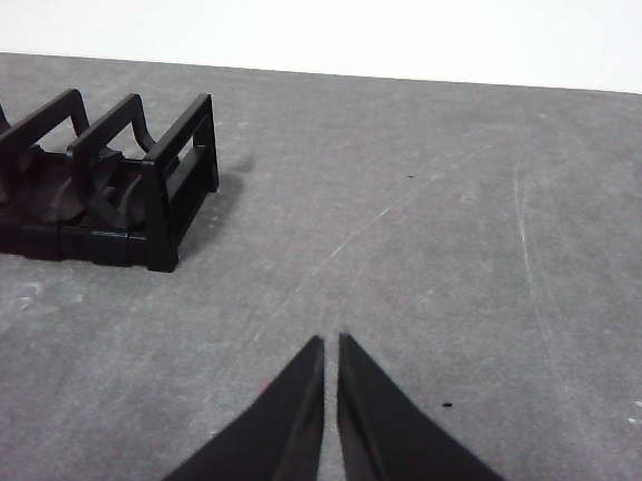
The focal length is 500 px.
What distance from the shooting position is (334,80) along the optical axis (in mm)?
671

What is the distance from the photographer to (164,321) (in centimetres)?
28.8

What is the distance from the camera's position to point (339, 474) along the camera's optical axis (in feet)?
0.708

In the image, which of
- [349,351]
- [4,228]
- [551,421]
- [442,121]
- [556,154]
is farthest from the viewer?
[442,121]

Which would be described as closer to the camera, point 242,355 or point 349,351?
point 349,351

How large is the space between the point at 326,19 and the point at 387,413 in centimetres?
65.2

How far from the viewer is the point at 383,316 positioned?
300 mm

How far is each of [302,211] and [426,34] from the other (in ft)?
1.285

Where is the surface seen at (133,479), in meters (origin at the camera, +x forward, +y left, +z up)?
(0.213, 0.078, -0.100)

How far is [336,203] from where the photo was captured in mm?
406

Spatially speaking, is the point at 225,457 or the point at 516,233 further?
the point at 516,233

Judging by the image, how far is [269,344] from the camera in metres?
0.278

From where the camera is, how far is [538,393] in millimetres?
258

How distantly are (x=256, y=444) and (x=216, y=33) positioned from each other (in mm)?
683

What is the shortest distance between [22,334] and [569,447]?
284mm

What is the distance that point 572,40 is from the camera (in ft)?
2.124

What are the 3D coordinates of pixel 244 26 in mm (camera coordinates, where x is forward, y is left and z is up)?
(663, 101, 285)
